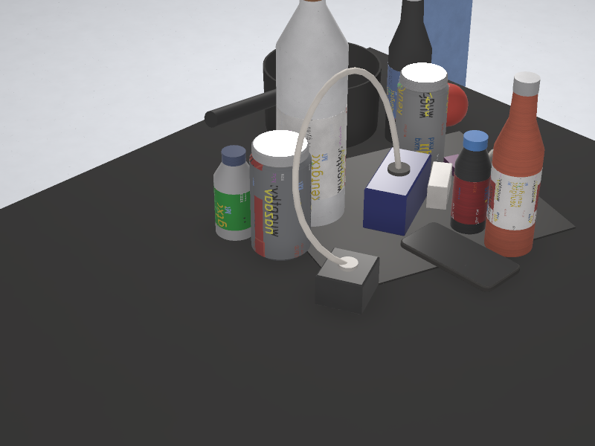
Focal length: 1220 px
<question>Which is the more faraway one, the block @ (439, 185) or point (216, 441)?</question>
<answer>the block @ (439, 185)</answer>
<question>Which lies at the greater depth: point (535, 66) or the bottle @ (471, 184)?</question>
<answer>point (535, 66)</answer>
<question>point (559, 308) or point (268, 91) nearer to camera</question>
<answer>point (559, 308)</answer>
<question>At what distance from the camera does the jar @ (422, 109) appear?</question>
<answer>5 feet</answer>
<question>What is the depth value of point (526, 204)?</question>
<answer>5 feet</answer>
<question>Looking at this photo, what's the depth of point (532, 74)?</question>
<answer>5 feet</answer>
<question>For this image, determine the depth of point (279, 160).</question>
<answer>5 feet</answer>
